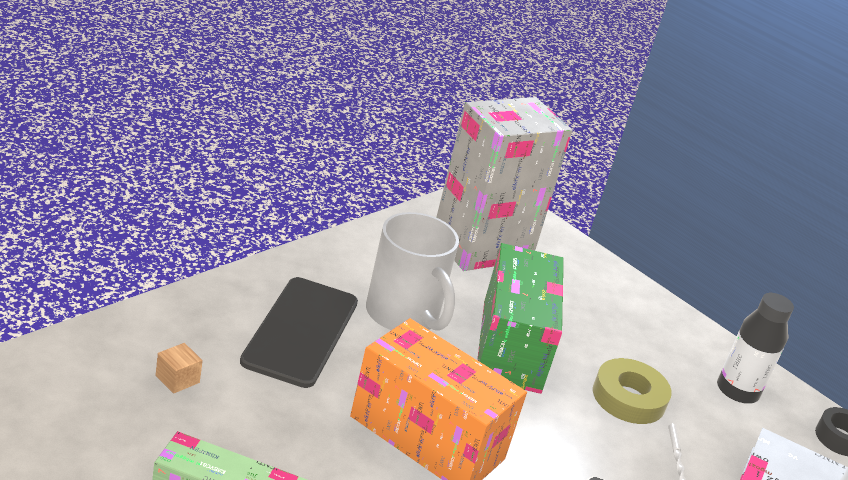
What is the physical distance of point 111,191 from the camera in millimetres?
2384

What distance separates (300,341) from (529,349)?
0.686ft

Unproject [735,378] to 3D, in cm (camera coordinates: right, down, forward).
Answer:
(30.1, 13.4, 114.5)

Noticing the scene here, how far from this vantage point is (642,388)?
44.50 inches

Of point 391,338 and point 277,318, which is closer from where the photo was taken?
point 391,338

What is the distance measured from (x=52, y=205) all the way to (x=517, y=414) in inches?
61.33

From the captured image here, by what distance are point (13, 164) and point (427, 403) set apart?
1.680 metres

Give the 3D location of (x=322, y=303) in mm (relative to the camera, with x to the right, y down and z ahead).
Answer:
(-97, 61, 1135)

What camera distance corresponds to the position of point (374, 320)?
114.3 cm

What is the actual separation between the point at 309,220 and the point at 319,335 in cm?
136.1

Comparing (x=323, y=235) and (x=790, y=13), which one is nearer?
(x=323, y=235)

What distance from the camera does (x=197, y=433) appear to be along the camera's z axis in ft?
3.186

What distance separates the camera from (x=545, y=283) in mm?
1122

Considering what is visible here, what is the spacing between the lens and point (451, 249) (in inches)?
43.54

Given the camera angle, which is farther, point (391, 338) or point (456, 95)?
point (456, 95)

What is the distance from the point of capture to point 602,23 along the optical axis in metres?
3.689

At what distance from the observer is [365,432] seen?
1.012 m
